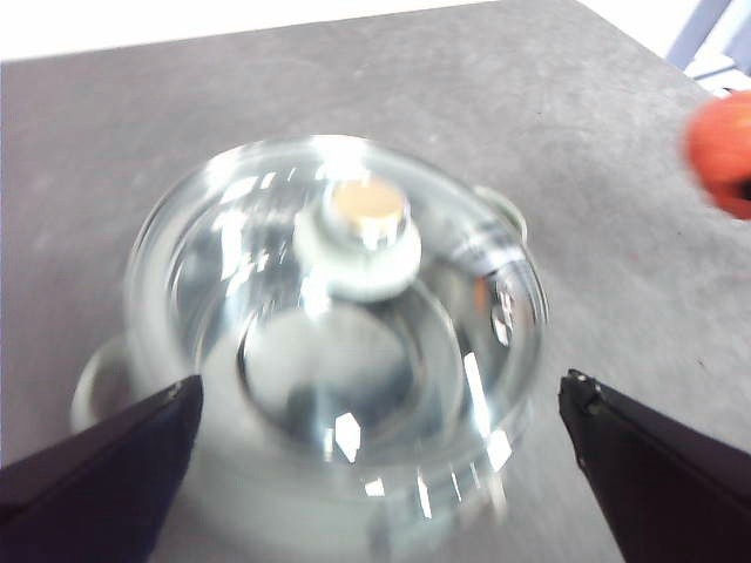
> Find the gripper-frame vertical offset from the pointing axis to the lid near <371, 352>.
13.6 cm down
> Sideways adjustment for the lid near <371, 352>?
1.0 cm left
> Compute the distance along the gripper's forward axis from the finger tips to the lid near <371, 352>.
27.5 cm
